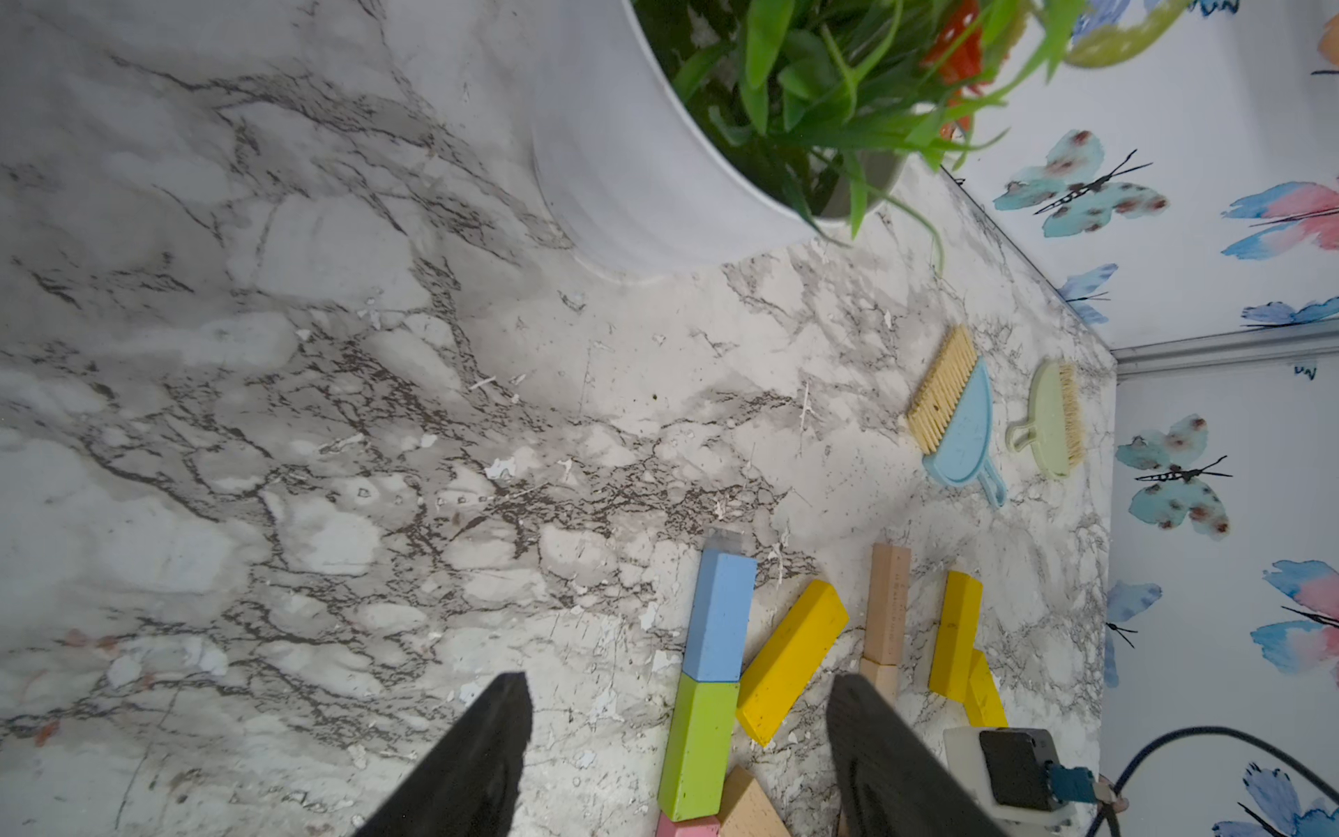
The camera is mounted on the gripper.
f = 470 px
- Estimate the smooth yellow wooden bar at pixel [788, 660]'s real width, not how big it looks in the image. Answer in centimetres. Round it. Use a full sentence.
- A gripper closing on the smooth yellow wooden bar at pixel [788, 660] needs an opening of about 3 centimetres.
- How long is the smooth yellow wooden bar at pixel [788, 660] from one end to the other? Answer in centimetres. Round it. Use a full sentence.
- The true length of the smooth yellow wooden bar at pixel [788, 660], not its pixel size, is 9 centimetres.
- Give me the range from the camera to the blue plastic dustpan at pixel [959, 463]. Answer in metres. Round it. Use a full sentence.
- The range from the camera to the blue plastic dustpan at pixel [959, 463] is 0.40 metres.
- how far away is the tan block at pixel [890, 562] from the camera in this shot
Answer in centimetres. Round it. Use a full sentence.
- Relative to the camera, the tan block at pixel [890, 562] sits at a depth of 33 centimetres.
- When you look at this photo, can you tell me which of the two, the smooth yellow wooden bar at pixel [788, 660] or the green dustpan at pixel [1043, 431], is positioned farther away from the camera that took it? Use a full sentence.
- Out of the smooth yellow wooden bar at pixel [788, 660] and the green dustpan at pixel [1043, 431], the one further from the camera is the green dustpan.
